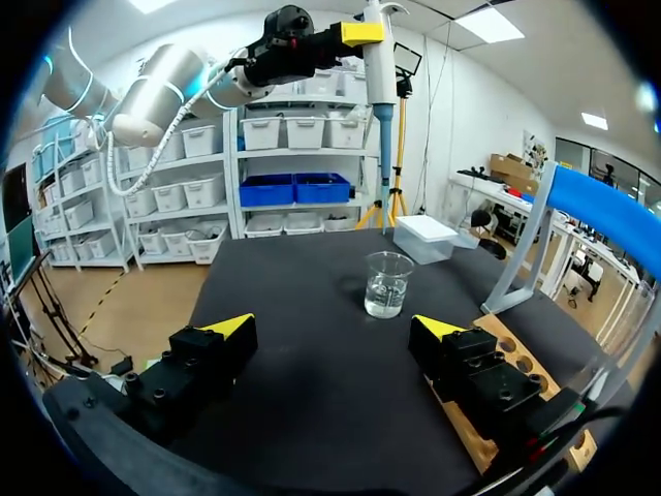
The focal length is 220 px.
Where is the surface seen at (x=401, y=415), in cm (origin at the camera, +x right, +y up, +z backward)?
(6.8, -18.0, -16.3)

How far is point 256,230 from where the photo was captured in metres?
1.742

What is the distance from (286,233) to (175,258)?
42.89 inches

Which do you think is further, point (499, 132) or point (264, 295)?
point (499, 132)

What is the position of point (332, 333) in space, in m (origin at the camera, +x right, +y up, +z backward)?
(-0.004, -0.125, -0.277)

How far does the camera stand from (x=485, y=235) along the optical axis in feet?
6.045

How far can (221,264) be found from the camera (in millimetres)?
420

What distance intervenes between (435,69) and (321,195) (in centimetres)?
220.7

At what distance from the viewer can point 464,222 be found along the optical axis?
239.6 cm

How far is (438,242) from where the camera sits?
0.432 meters

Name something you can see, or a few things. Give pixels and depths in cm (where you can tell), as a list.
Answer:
- beaker [389,284]
- pipette [379,72]: 16.7 cm

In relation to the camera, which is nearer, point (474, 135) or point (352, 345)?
point (352, 345)

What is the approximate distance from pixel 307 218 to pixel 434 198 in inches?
65.78

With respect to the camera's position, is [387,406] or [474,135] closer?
[387,406]

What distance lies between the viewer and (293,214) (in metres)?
1.969

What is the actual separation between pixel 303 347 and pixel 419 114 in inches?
102.09

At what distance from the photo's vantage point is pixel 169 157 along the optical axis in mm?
1296

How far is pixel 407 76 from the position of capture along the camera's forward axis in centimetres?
133.4
